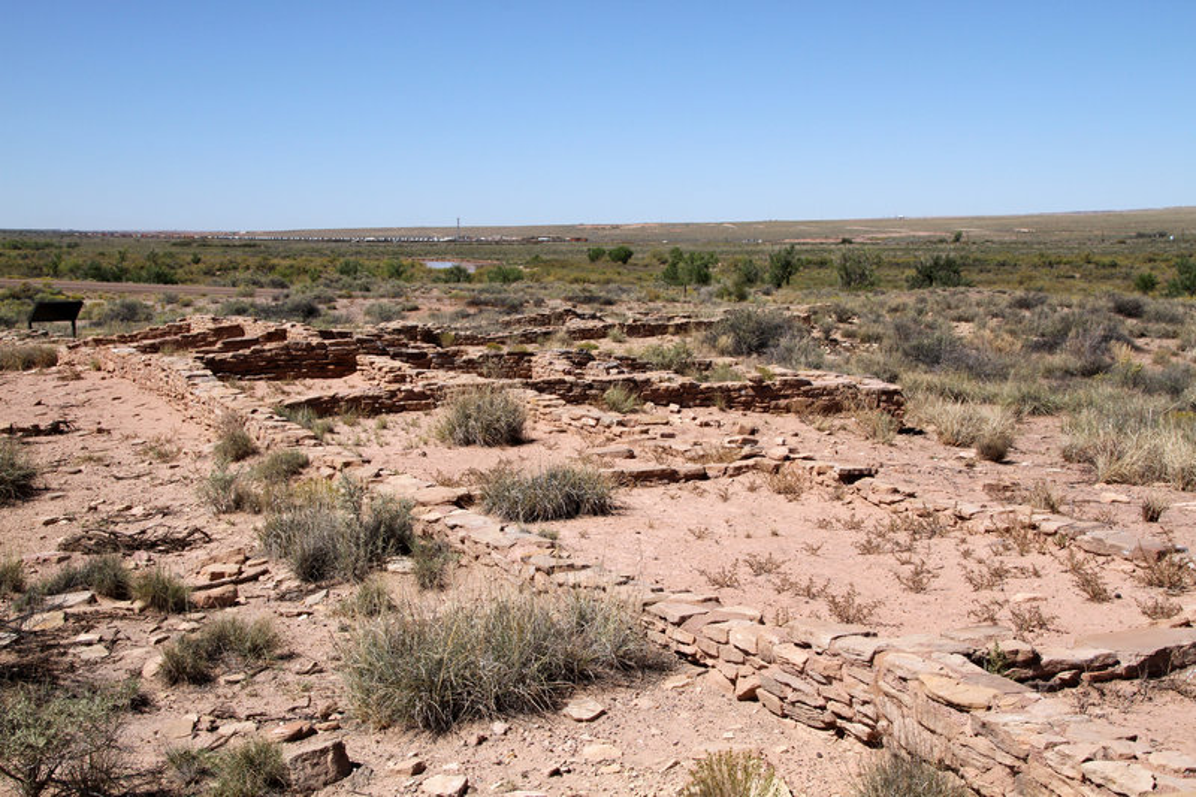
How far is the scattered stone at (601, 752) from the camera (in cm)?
385.4
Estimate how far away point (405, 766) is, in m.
3.707
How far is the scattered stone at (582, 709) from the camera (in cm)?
422.7
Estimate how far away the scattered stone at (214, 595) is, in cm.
558.8
